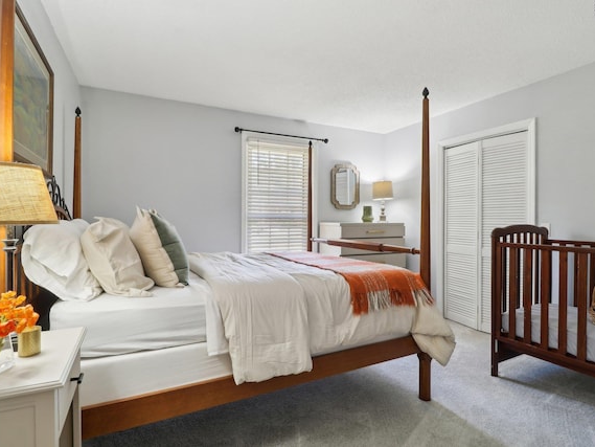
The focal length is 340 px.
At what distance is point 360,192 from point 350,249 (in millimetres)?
1132

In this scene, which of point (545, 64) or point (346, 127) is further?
point (346, 127)

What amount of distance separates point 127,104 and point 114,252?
2363 mm

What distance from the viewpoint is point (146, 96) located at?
341 cm

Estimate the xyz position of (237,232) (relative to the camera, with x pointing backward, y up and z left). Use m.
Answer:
(-3.89, -0.11, 0.68)

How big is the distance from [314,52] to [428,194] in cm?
136

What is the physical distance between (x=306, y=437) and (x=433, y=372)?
4.04 feet

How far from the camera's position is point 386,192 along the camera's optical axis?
4.41 meters

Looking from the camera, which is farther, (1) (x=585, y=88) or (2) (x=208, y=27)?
(1) (x=585, y=88)

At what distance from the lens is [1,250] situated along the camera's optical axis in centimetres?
122

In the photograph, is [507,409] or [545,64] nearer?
[507,409]

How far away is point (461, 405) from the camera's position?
206cm

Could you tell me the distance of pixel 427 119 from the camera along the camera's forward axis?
6.87 ft

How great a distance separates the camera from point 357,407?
2044 mm

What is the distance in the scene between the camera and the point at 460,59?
262cm

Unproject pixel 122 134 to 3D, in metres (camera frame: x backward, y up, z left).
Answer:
(-3.32, 0.88, 1.72)

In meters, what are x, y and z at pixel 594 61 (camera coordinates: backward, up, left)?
(-2.67, 1.25, -2.29)

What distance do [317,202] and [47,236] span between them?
10.5 feet

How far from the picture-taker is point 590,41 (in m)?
2.37

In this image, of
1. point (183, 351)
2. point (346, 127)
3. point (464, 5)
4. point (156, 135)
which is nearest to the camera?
point (183, 351)

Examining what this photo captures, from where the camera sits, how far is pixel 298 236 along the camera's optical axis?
4294 mm

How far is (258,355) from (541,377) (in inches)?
85.3

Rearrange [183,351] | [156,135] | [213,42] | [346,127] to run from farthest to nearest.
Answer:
[346,127] > [156,135] > [213,42] > [183,351]
